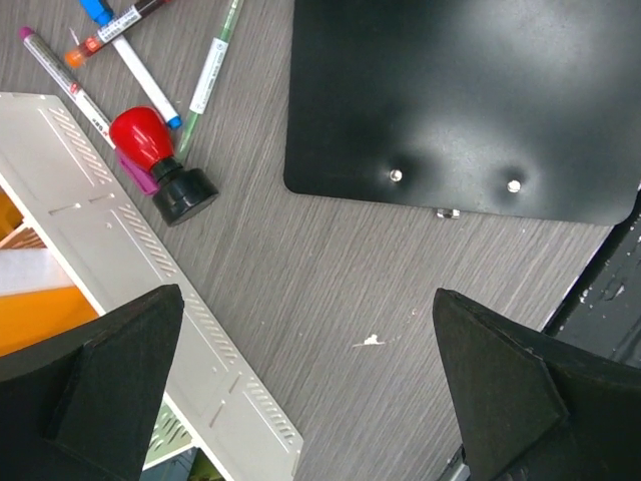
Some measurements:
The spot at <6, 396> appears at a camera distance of 0.064 metres.
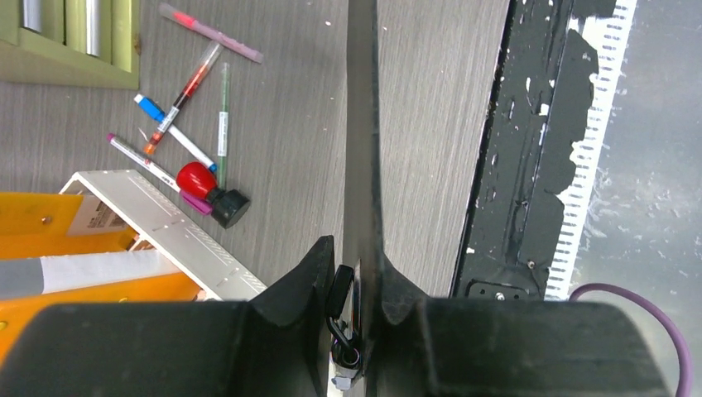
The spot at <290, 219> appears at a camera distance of 0.412 metres.
